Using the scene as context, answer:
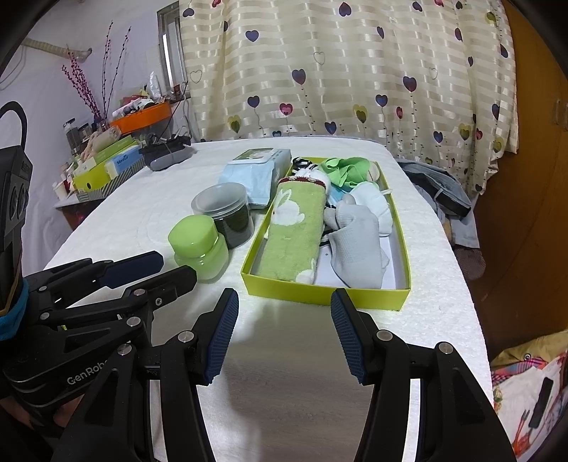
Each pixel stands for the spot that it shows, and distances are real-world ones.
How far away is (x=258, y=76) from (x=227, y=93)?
0.431 ft

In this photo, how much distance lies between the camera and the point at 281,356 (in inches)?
6.36

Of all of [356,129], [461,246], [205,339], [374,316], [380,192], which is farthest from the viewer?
[356,129]

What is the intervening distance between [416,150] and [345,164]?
71.7cm

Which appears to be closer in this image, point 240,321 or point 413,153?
point 240,321

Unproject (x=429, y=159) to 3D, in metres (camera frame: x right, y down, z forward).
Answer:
(0.621, -0.332, 0.727)

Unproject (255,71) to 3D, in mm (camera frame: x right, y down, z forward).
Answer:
(-94, -590, 608)

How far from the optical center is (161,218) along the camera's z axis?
34.2cm

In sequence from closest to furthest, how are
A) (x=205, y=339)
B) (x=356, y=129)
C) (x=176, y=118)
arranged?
(x=205, y=339)
(x=356, y=129)
(x=176, y=118)

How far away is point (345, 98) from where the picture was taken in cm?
65.0

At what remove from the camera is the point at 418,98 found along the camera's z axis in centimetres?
58.9

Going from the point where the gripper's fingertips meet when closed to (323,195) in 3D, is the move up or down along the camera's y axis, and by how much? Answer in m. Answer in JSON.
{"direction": "up", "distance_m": 0.079}

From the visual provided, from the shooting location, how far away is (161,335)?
17.9 centimetres

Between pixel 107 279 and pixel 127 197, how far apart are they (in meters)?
0.441

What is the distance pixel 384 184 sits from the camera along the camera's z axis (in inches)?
11.69

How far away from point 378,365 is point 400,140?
903 mm

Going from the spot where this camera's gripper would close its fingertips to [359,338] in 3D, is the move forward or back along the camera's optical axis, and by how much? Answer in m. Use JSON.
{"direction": "back", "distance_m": 0.053}

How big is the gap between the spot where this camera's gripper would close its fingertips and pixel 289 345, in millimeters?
67

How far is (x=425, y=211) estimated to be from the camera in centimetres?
28.5

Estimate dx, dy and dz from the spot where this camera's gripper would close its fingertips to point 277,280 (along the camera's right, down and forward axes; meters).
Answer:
(-0.005, -0.001, 0.052)

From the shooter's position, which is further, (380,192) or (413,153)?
(413,153)

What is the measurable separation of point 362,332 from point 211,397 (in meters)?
0.138

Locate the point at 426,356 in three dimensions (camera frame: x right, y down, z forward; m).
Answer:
(0.057, 0.047, 0.063)

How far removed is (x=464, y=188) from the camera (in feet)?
2.482

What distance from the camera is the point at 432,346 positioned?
142 millimetres

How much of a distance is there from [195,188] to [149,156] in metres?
0.272

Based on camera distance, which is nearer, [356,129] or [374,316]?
[374,316]
